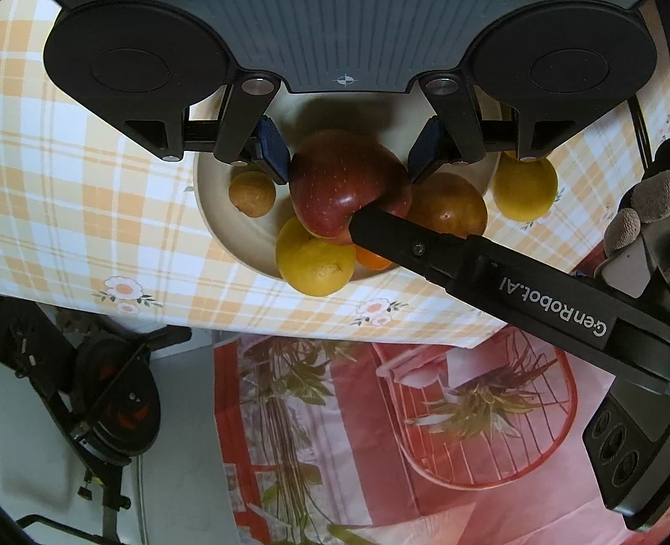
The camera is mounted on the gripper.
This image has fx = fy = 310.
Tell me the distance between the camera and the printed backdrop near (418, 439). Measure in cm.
Approximately 57.4 centimetres
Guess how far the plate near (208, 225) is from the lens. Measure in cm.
Approximately 17.5 centimetres
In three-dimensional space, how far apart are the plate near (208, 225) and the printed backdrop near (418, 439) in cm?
Approximately 62.3 centimetres
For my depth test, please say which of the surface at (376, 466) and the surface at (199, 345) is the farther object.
The surface at (199, 345)
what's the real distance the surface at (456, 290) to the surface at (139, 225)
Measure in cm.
Approximately 21.2 centimetres
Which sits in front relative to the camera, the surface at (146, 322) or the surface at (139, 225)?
The surface at (139, 225)
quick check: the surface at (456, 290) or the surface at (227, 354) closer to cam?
The surface at (456, 290)
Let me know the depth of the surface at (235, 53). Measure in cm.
Approximately 4.5 centimetres
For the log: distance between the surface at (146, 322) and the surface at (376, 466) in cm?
Approximately 100.3 centimetres
